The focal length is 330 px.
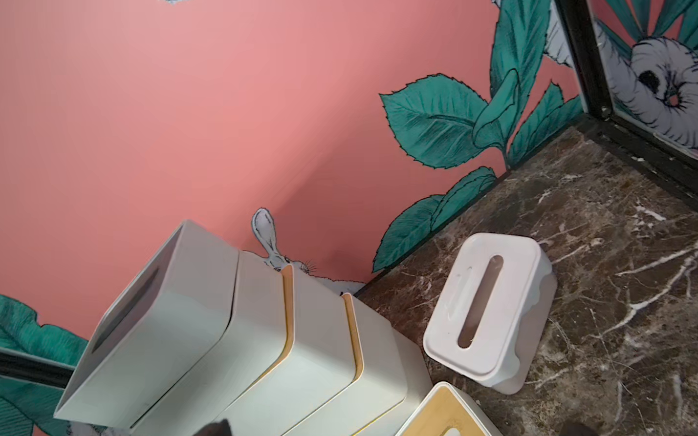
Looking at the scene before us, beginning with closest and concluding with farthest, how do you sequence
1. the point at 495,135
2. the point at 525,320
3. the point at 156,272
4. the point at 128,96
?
the point at 156,272 < the point at 525,320 < the point at 128,96 < the point at 495,135

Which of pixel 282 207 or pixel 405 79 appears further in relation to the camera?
pixel 282 207

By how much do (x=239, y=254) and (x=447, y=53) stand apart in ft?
1.346

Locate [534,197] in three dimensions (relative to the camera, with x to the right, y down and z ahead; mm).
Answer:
(325, -34, 543)

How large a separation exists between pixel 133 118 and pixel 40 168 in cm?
17.2

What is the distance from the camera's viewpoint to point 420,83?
0.537 metres

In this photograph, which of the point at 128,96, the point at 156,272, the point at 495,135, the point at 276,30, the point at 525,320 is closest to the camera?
the point at 156,272

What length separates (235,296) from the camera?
322mm

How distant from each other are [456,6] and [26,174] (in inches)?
27.21

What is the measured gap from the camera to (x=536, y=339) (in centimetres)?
39.8

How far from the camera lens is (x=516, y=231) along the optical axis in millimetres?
531

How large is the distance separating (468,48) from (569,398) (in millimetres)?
482

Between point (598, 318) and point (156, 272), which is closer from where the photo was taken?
point (156, 272)

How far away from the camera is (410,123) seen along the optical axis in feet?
1.873

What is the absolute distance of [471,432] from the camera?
36.3cm

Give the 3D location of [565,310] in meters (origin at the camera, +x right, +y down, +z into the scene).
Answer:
(0.300, 0.119, 0.410)

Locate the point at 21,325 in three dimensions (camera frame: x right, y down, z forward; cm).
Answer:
(-65.7, 20.9, 74.0)

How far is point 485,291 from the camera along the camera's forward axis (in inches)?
16.77

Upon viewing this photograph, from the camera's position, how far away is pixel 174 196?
0.621m

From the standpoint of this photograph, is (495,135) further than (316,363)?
Yes

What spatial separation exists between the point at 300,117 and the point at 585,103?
1.666 feet

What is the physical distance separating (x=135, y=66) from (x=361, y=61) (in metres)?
0.310

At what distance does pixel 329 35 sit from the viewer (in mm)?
495
